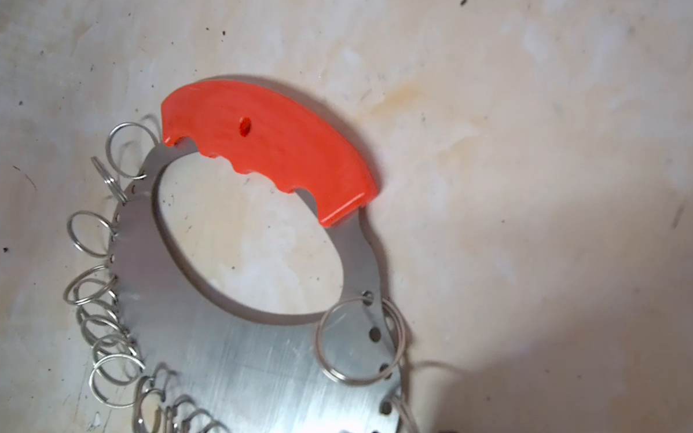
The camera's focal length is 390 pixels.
Distance of the surface at (423, 176) relative to the surface at (536, 309)? (Unit: cm) Round it. Leave out the unit.
=> 5
need distance the surface at (409, 288) to the surface at (48, 162)
(Unit: cm) Round it. Leave out the unit.
=> 27
How much distance separates the camera from the surface at (409, 288)? (Unit: cm) Round it. Leave out the unit.
=> 11
Estimate the camera's range to the surface at (226, 229). (Unit: cm) Round it. Leave out the unit.
=> 17
